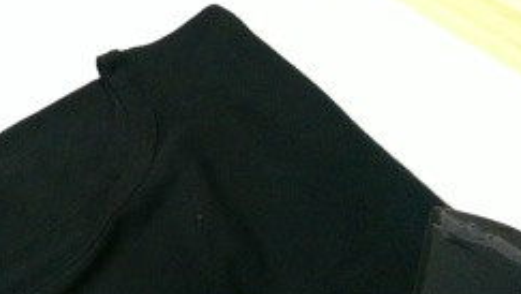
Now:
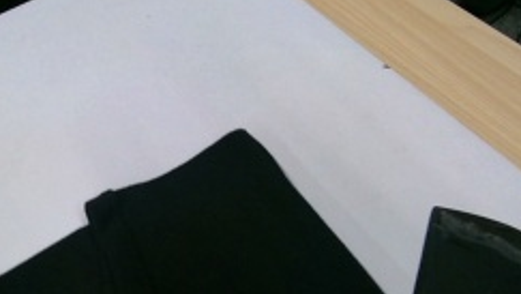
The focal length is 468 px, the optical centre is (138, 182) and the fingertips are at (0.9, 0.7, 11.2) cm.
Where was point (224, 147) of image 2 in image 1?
[205, 19]
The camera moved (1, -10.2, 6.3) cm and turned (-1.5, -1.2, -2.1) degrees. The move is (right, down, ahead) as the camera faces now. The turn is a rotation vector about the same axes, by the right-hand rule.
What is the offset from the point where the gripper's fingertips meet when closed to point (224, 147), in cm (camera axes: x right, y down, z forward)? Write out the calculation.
Match in image 1: (205, 19)
Lens distortion: small
Corrected for the turn = (205, 19) rotated by (1.5, 1.2, 2.1) degrees = (222, 7)
Parallax in y = 7 - 147 = -140 px
Pixels from centre = 7 - 182 = -175 px
Depth = (focal length · move down - pixels from centre · move ahead) / parallax = (468 · (-10.2) - (-175) · 6.3) / (-140) = (-4773.6 - (-1102.5)) / (-140) = -3671.1 / (-140) = 26.2 cm
Right of the camera = (x - centre x) · depth / focal length = (224 - 138) · 26.2 / 468 = 4.8 cm
Down from the camera = (y - centre y) · depth / focal length = (147 - 182) · 26.2 / 468 = -2.0 cm
Offset = (right, down, depth) - fingertips = (4.8, -2.0, 26.2) - (0.9, 0.7, 11.2) = (3.9, -2.7, 15.0) cm
Between the fingers? no
